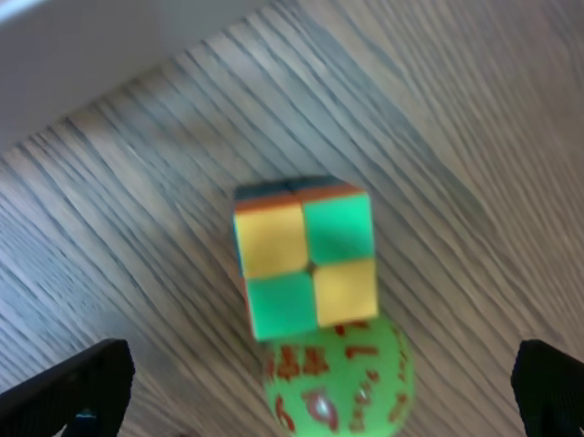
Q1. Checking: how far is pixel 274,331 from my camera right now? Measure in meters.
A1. 0.152 meters.

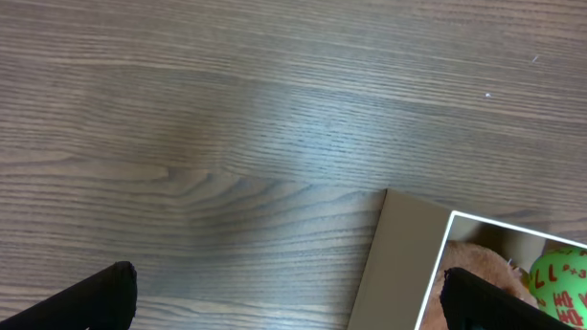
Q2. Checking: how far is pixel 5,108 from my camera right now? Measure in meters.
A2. 0.266 meters.

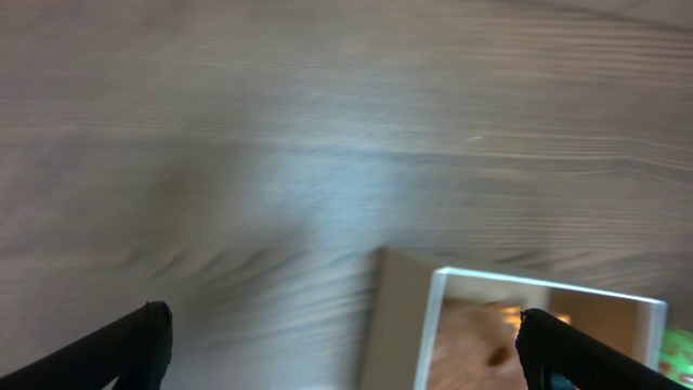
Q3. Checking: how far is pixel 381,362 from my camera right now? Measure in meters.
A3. 0.270 meters.

